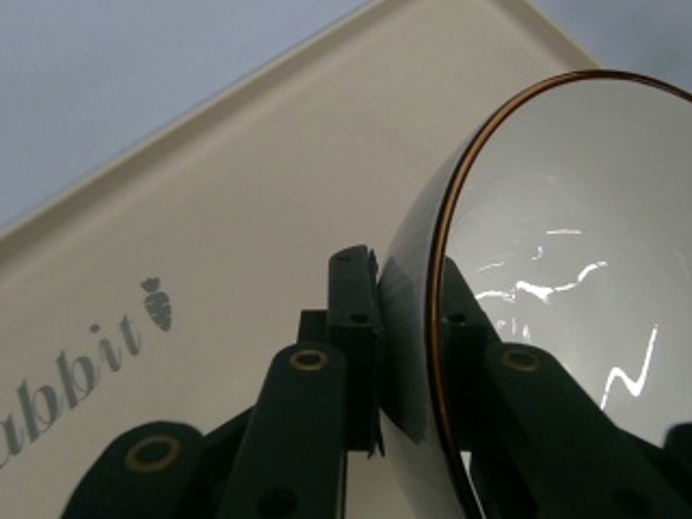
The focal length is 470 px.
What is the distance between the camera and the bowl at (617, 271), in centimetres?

11.5 cm

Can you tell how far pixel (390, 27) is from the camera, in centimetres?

24.1 cm

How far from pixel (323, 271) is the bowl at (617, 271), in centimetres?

10.3 cm

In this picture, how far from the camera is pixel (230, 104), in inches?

7.5 in

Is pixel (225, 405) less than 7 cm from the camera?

no

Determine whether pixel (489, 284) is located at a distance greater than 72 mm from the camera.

yes

